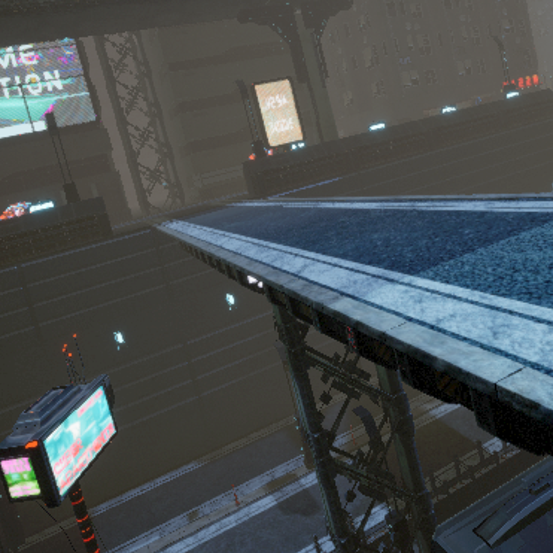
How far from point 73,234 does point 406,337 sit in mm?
21926

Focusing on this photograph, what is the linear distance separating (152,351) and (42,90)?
18779 mm

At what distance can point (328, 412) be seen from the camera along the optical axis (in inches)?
1066

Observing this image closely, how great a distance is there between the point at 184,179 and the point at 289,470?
24.5 meters

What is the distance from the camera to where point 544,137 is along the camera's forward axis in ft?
103

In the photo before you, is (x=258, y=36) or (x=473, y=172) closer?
(x=473, y=172)

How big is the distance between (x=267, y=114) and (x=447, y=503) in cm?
2762

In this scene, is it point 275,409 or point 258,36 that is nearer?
point 275,409

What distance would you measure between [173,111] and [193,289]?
18.8 meters

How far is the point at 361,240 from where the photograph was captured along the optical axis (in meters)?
8.06

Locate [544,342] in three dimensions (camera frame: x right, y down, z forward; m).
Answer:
(1.87, 0.43, 3.38)

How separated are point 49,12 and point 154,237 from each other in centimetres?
1194

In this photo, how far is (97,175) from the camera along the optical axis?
3218 centimetres

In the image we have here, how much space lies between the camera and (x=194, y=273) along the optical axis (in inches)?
979

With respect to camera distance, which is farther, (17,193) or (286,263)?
(17,193)

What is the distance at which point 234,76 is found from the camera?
112ft

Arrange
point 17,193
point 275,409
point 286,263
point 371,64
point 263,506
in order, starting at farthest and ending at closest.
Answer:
point 371,64, point 17,193, point 275,409, point 263,506, point 286,263

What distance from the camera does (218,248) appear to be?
36.3 feet

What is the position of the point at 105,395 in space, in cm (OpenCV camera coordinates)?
(-442, 295, 1317)

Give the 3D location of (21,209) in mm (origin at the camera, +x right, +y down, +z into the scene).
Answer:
(-16416, -4523, 31060)

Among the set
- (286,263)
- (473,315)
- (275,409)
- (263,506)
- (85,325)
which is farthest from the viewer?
(275,409)

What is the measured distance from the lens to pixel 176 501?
23521 mm

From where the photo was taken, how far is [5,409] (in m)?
22.9
